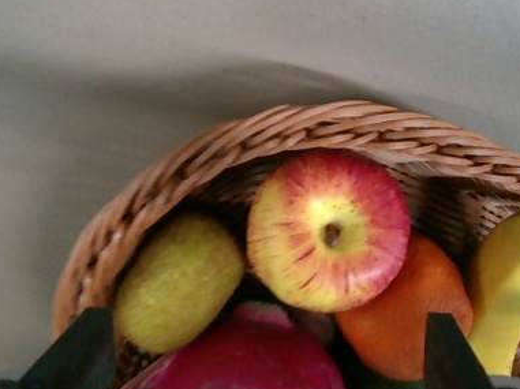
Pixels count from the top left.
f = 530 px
If a robot misplaced the apple onto the yellow-green fruit at (x=176, y=281)'s location, which direction in the image fixes it, left or right?
Answer:
Right.
To centre the yellow-green fruit at (x=176, y=281) in the photo, should the yellow-green fruit at (x=176, y=281) be slid left or right, as seen from the camera?
Answer:
Right.
